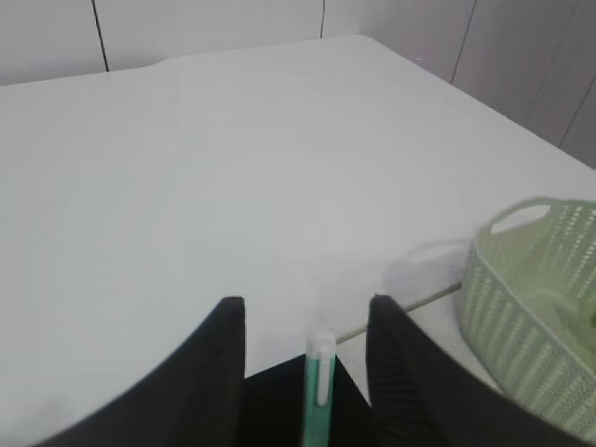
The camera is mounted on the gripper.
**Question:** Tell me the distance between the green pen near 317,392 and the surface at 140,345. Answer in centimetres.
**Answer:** Straight line: 18.3cm.

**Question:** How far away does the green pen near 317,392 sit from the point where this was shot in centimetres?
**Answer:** Maybe 23.0cm.

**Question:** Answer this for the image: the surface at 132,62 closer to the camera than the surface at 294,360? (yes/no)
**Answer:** no

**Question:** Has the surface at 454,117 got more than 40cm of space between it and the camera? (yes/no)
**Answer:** yes

